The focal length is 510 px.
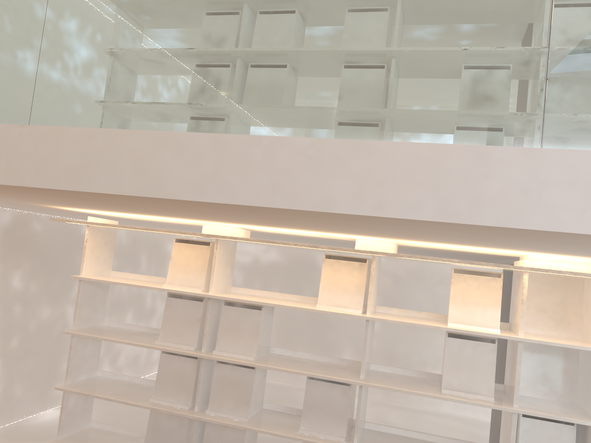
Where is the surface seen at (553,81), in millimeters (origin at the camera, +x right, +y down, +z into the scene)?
(749, -407, 1488)

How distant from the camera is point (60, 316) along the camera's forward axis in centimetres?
488

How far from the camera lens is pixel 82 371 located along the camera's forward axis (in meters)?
3.22

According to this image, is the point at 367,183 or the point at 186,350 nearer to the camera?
the point at 367,183

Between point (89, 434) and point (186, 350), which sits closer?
point (186, 350)

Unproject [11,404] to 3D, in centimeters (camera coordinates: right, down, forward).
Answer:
(-244, 157, 439)

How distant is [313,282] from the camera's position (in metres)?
6.95

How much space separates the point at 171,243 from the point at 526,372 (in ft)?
16.5

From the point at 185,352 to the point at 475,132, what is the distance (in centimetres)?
199

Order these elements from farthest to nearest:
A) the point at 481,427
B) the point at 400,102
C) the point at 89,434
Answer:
1. the point at 481,427
2. the point at 89,434
3. the point at 400,102

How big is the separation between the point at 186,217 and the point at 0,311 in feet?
8.54

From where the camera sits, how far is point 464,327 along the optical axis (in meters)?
2.53

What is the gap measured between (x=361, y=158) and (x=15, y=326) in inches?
157

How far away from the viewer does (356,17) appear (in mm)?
1665

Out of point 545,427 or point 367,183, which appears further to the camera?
point 545,427

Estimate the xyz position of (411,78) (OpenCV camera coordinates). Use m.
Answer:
(0.36, -0.45, 1.60)

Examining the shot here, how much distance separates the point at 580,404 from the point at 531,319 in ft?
1.49

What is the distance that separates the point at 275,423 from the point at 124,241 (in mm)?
3591

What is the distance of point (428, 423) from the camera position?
19.0 feet

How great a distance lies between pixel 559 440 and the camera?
242 centimetres

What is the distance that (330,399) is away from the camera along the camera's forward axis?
2.72 meters

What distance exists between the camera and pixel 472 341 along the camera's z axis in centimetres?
257

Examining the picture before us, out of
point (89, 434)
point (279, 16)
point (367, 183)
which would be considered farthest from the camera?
point (89, 434)
